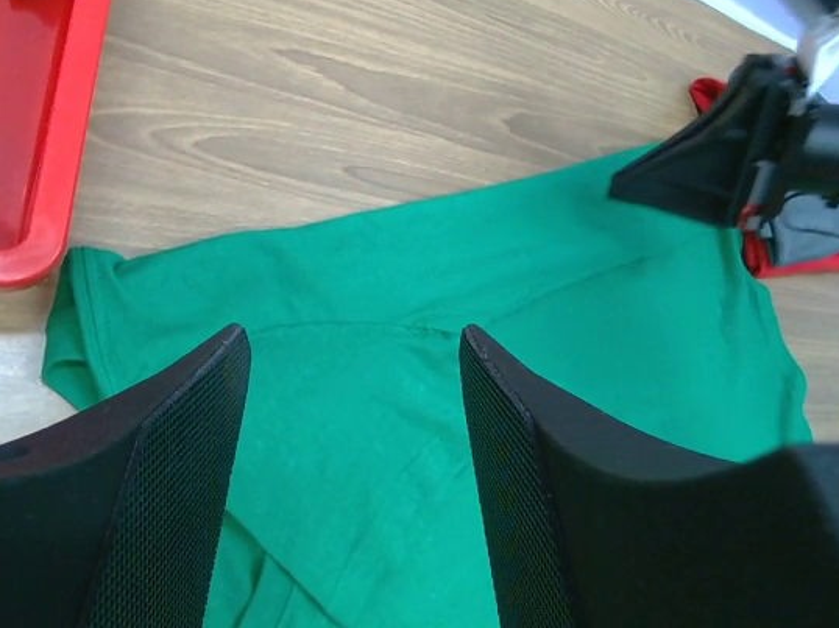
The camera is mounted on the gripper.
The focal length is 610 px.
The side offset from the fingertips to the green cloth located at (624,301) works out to 21 centimetres to the right.
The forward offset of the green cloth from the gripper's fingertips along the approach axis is 21 centimetres.
